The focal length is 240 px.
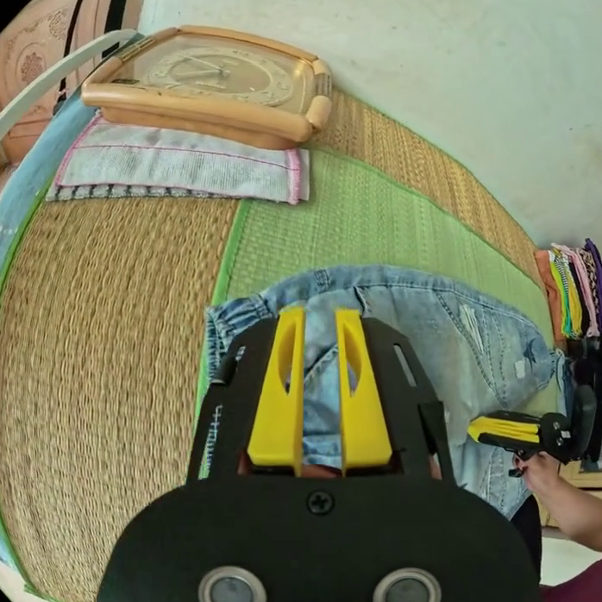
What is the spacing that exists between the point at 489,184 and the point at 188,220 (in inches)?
51.32

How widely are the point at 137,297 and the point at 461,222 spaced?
2.890 ft

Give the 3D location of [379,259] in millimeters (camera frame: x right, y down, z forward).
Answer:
(157, -87, 473)

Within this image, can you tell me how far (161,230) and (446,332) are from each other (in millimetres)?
578

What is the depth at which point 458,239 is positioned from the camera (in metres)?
0.63

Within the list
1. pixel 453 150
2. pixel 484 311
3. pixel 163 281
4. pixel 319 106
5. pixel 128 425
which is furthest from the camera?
pixel 453 150

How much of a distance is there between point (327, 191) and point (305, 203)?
6.6 cm

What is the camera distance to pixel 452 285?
52.0 centimetres

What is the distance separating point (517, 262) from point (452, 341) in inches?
31.48

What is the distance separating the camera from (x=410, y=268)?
0.50 m

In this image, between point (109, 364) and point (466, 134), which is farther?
point (466, 134)

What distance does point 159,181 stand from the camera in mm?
320

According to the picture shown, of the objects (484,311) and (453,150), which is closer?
(484,311)

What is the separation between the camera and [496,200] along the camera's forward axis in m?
0.95

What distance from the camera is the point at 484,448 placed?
0.43 m

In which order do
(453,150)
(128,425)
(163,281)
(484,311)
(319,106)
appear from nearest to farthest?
(128,425), (163,281), (319,106), (484,311), (453,150)

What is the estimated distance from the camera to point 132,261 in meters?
0.30

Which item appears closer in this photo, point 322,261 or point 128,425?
point 128,425

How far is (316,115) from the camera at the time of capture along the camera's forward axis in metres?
0.40

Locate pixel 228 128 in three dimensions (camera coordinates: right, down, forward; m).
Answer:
(-0.137, -0.315, 0.372)

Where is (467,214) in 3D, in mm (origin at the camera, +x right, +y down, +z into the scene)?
(590, -325, 717)

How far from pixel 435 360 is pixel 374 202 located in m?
0.37

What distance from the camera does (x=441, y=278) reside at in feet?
1.65
